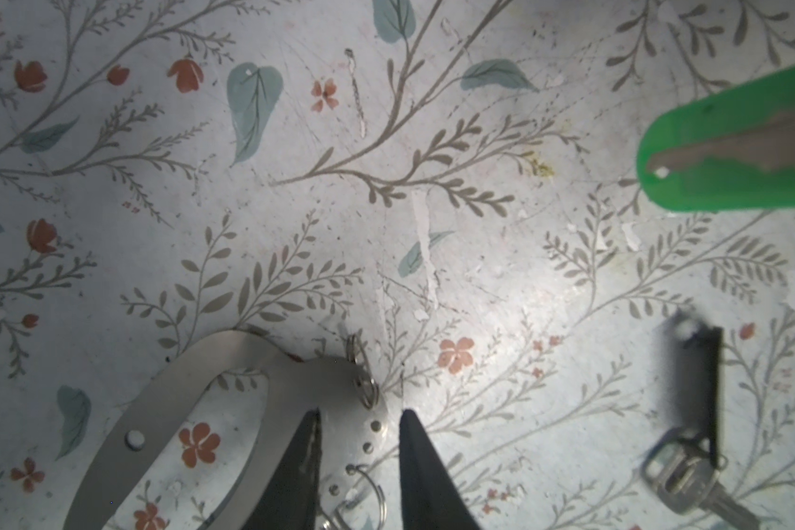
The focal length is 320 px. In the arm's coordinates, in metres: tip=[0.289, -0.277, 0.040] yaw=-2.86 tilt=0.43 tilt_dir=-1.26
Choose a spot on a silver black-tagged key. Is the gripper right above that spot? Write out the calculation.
Silver black-tagged key: at (679, 472)
Spot straight below the gripper: (356, 389)
Offset right in the picture ≈ 0.124 m
Offset up in the picture ≈ -0.031 m
Picture right, in the arm's axes = (cos(yaw), sin(yaw)) = (cos(-2.86), sin(-2.86)) = (-0.961, -0.278)
Picture up, in the arm's axes = (-sin(yaw), cos(yaw)) = (0.278, -0.961)
Move = offset right * picture right + offset up * picture up = 0.124 * (-0.961, -0.278) + (-0.031) * (0.278, -0.961) = (-0.128, -0.005) m
Goal = tip + move = (0.289, -0.277) + (-0.128, -0.005) = (0.161, -0.282) m
Distance to move = sqrt((-0.128)^2 + (-0.005)^2) = 0.128 m
Lined up (within 0.02 m)? 0.128 >= 0.02, so no
